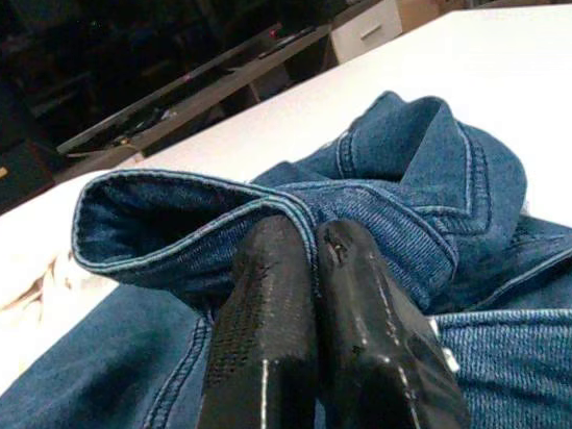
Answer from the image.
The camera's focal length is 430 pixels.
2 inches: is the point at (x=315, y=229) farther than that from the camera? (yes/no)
Yes
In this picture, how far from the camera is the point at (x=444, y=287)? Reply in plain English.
The camera is 4.7 inches from the point at (x=444, y=287).
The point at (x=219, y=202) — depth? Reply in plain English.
Estimated at 4.1 inches.
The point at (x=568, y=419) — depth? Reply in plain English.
Around 3.7 inches.
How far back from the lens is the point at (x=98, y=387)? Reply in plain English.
About 6.9 inches.
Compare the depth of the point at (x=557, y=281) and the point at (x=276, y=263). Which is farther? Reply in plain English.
I'd go with the point at (x=557, y=281).
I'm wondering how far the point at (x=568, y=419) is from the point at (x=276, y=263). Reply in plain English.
Best guess: 2.9 inches.
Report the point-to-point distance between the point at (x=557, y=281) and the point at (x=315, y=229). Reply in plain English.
About 4.2 inches, straight-line.
